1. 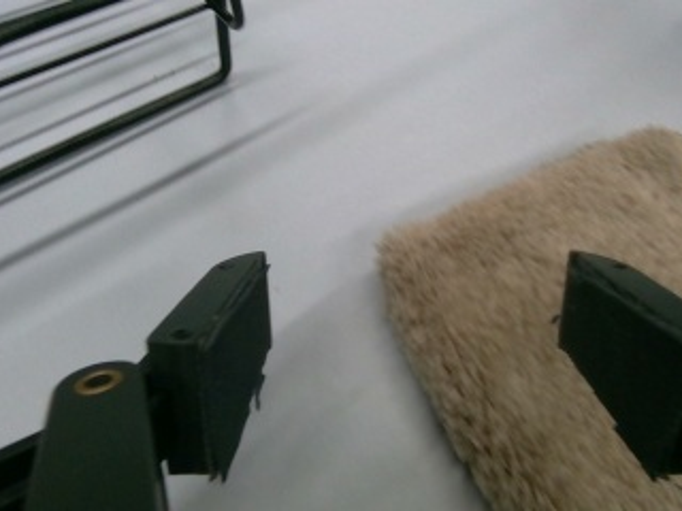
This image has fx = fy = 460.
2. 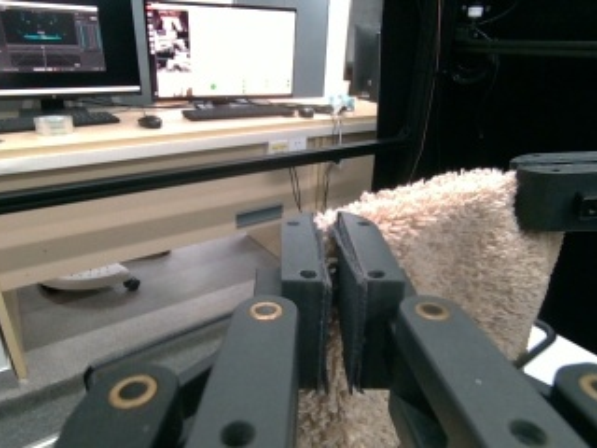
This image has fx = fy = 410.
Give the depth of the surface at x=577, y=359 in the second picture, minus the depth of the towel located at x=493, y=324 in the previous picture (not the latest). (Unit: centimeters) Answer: 43.7
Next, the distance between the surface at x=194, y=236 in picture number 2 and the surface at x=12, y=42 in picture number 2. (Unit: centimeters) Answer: 85.0
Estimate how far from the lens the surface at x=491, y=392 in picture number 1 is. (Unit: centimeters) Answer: 12.7
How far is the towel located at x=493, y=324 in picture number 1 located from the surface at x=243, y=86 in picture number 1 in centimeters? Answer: 12.2
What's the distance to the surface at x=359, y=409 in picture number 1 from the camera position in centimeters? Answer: 12.7
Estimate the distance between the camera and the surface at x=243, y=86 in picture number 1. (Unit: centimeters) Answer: 17.3
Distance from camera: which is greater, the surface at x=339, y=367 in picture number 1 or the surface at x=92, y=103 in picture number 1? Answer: surface at x=92, y=103 in picture number 1
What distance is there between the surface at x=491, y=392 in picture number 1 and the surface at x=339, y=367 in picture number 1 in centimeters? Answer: 4.3
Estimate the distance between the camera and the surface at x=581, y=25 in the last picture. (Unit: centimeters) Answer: 111.7
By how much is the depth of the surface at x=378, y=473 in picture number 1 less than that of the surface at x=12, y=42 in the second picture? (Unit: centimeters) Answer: 112.8
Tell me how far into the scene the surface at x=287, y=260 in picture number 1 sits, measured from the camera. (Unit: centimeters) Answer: 14.4
